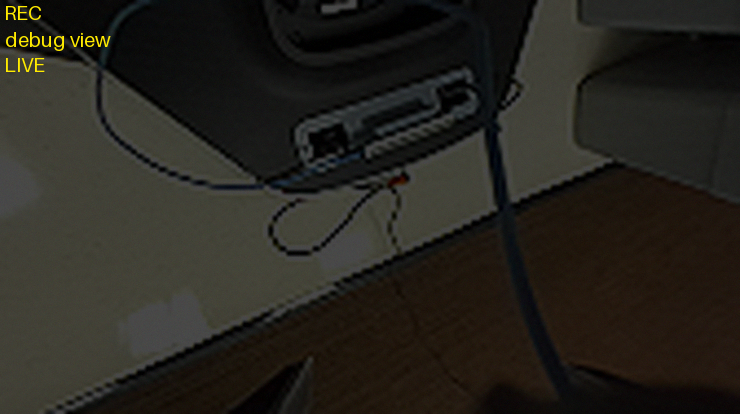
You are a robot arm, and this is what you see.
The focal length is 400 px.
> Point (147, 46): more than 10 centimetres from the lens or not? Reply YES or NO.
YES
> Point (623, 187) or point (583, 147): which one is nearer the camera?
point (583, 147)
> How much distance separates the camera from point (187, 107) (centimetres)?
36.0
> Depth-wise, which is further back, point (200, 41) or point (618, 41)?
point (618, 41)
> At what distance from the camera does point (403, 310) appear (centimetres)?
101.8
